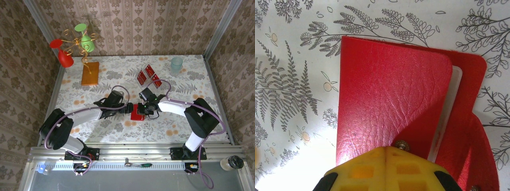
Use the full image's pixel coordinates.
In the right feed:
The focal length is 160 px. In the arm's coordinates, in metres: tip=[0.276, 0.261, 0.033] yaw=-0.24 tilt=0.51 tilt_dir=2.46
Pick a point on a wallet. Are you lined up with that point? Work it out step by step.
Wallet: pixel (386, 100)
Going straight down, the gripper lands at: (398, 138)
Error right in the image ~ -0.002 m
Error up in the image ~ 0.033 m
Image right, in the arm's axes = (cos(yaw), sin(yaw)) = (cos(-0.24), sin(-0.24)) = (0.971, -0.238)
Image up, in the arm's axes = (-sin(yaw), cos(yaw)) = (0.238, 0.971)
Move = error right * image right + error up * image up = -0.002 * (0.971, -0.238) + 0.033 * (0.238, 0.971) = (0.006, 0.033) m
Goal = tip + move = (0.276, 0.261) + (0.006, 0.033) = (0.282, 0.294) m
Length of the move = sqrt(0.006**2 + 0.033**2) = 0.034 m
Lined up (within 0.02 m)? 0.034 >= 0.02, so no
